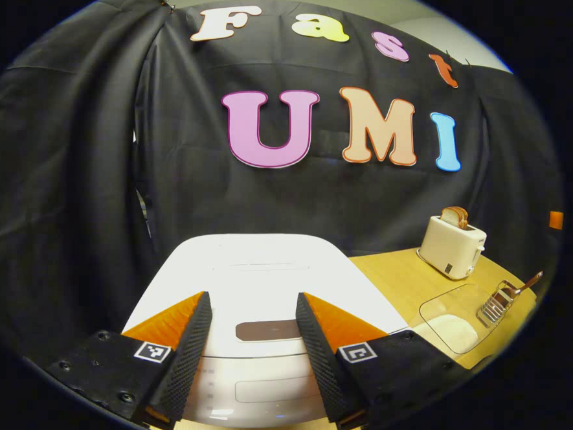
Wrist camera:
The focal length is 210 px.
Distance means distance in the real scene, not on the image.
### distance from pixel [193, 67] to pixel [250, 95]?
258 mm

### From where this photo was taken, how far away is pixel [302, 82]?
574 mm

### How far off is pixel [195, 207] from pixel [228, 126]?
332 mm

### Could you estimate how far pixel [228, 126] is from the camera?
619 mm

